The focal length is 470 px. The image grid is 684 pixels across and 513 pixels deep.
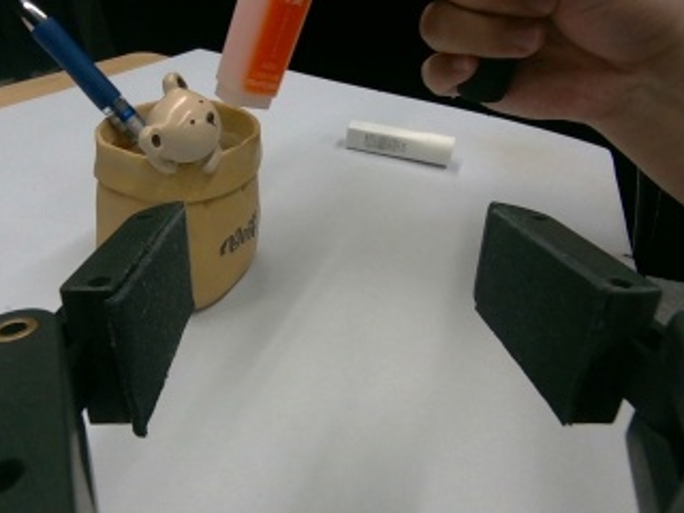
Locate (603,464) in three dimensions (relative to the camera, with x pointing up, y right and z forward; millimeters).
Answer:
(-81, 102, 189)

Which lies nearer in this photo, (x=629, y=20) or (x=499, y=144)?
(x=629, y=20)

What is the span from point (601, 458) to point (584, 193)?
260 millimetres

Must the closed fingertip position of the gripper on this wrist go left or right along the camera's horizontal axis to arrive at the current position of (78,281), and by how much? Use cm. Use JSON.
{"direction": "left", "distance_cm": 4.3}

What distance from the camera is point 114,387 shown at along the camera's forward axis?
0.245 feet

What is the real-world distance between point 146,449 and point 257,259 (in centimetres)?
12.3

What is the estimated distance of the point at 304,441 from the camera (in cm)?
17.6

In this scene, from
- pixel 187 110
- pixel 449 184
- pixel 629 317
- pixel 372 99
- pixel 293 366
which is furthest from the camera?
pixel 372 99

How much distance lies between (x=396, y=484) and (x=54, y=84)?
527 millimetres

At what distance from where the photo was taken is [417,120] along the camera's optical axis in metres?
0.48

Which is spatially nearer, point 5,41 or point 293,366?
point 293,366

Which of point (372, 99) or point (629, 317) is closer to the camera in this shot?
point (629, 317)

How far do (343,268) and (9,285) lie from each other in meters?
0.17

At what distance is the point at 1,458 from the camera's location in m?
0.05

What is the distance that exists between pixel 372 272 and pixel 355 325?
0.05m

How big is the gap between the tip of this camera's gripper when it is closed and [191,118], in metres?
0.09

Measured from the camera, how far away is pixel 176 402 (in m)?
0.18

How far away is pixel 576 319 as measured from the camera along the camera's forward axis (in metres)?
0.08

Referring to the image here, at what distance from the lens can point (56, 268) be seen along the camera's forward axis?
0.23 meters

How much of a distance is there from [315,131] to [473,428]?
30.8cm

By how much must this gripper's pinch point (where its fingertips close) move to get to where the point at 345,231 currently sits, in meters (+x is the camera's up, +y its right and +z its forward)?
(0.018, 0.002, 0.186)

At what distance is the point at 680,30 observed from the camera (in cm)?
22.0

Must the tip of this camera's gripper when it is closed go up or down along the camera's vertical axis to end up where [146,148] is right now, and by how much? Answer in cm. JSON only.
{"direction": "up", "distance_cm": 4.0}

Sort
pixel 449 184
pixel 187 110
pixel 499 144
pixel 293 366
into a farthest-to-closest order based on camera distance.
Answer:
pixel 499 144 → pixel 449 184 → pixel 293 366 → pixel 187 110

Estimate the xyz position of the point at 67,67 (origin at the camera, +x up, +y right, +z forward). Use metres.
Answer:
(0.078, -0.113, 0.180)

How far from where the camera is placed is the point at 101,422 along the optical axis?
0.08 metres

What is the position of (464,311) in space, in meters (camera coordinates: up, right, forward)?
(-0.029, 0.064, 0.252)
